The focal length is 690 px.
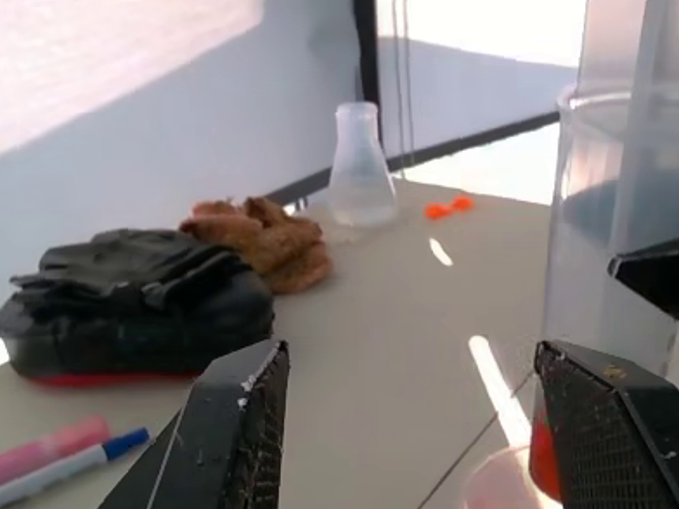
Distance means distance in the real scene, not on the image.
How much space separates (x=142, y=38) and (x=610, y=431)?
3.025 ft

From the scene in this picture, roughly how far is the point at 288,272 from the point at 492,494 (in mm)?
424

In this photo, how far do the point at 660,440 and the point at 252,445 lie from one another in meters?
0.043

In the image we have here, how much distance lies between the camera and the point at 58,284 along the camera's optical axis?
557mm

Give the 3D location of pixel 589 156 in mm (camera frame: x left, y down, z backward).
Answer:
(-71, -27, -194)

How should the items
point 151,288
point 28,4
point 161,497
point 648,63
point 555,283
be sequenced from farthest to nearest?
point 28,4
point 151,288
point 555,283
point 648,63
point 161,497

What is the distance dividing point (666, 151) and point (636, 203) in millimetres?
15

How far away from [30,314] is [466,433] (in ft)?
1.177

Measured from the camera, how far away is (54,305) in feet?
1.789

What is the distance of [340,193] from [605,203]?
62.8 cm

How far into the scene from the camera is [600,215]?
0.195 m

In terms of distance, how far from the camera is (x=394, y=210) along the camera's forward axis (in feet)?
2.710

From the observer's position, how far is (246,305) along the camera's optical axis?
558 millimetres

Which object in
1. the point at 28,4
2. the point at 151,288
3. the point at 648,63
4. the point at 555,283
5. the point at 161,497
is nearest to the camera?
the point at 161,497

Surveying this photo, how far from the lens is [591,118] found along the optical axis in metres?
0.189

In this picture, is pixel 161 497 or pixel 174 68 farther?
pixel 174 68

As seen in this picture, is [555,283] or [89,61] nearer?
[555,283]

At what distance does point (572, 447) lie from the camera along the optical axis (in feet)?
0.293

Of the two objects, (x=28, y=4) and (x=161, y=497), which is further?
(x=28, y=4)

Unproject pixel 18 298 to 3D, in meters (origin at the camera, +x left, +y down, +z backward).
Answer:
(0.263, 0.037, -0.558)

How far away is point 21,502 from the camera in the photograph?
16.70 inches

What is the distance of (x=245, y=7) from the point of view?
39.90 inches

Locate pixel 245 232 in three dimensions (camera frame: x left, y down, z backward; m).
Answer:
(0.089, -0.020, -0.651)
